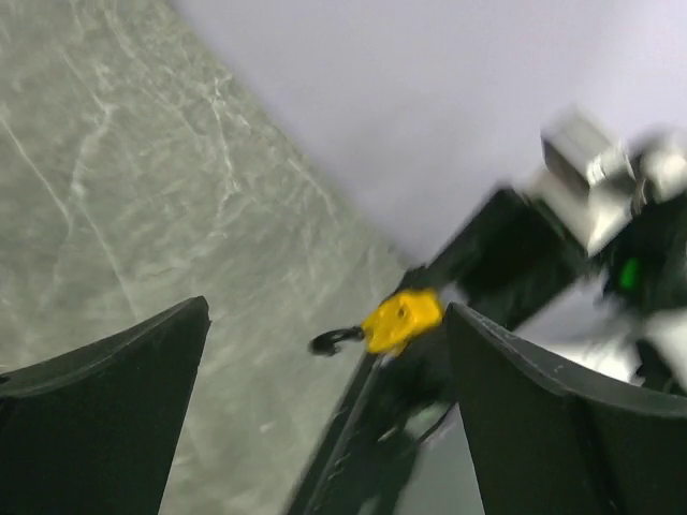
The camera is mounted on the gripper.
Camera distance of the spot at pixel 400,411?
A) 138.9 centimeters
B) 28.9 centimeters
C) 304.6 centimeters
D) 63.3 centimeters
D

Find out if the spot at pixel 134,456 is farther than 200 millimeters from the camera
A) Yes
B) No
B

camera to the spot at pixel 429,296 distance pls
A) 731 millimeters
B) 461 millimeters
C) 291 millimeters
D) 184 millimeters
C

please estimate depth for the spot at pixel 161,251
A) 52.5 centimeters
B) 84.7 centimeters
A

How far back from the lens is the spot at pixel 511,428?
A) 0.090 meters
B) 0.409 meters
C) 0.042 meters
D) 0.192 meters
A

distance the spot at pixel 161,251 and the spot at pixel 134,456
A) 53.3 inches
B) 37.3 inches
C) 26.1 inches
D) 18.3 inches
D

